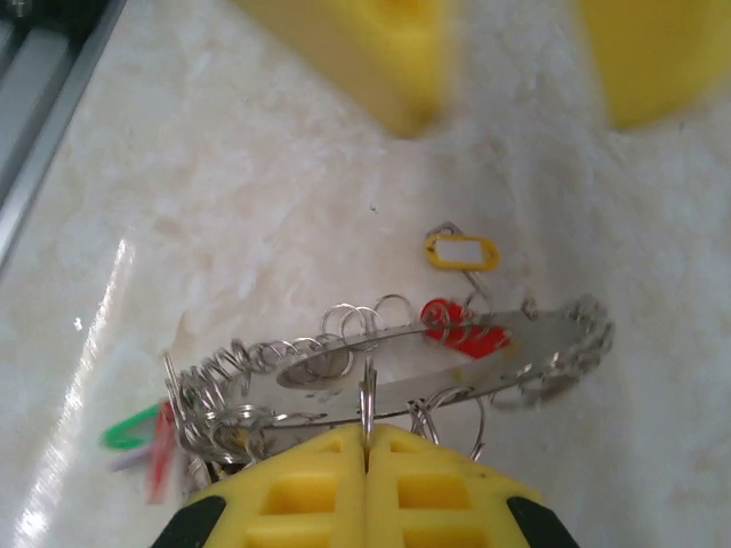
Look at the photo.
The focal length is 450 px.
In camera coordinates, the spot at 367,462 has a depth of 0.075m.
The spot at 400,185 is at a depth of 0.282m.
The scene depth at the spot at 398,162 is 0.289m.
